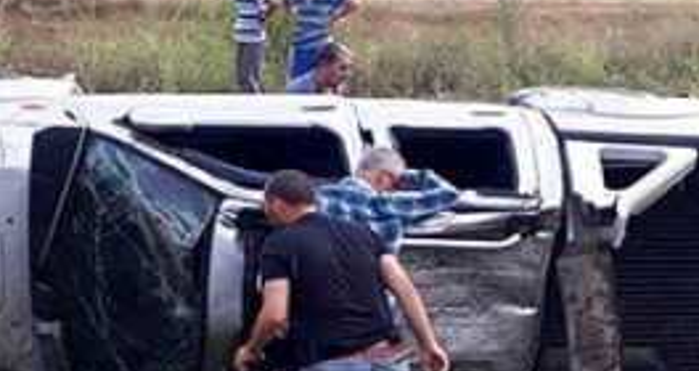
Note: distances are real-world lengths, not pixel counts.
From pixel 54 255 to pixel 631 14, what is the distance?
20.3 metres

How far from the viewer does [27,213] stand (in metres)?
6.12

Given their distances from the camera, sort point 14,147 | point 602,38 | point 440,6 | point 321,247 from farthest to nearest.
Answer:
point 440,6 → point 602,38 → point 14,147 → point 321,247

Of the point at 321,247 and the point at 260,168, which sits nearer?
the point at 321,247

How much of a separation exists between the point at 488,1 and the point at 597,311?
21.4 m

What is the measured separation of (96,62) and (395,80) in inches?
107

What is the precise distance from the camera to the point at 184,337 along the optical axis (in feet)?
19.3

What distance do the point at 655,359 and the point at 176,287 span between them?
2.14 metres

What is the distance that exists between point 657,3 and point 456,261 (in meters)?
23.9

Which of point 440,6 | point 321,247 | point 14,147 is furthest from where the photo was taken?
point 440,6

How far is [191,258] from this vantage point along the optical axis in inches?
229

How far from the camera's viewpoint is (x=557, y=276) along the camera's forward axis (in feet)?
20.4

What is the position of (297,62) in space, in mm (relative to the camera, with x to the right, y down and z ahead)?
(-360, -863, 11887)

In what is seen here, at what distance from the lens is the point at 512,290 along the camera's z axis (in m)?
6.09

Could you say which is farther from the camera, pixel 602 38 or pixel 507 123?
pixel 602 38

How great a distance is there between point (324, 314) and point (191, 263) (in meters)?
0.72

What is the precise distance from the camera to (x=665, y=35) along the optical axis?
60.8 feet

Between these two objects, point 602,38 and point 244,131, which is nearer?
point 244,131

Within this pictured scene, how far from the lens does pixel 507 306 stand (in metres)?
6.10

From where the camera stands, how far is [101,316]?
597cm

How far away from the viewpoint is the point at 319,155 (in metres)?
6.86

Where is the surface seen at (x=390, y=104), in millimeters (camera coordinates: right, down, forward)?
(159, -313, 6560)

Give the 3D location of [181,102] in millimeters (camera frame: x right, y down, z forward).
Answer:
(-641, -319, 6513)
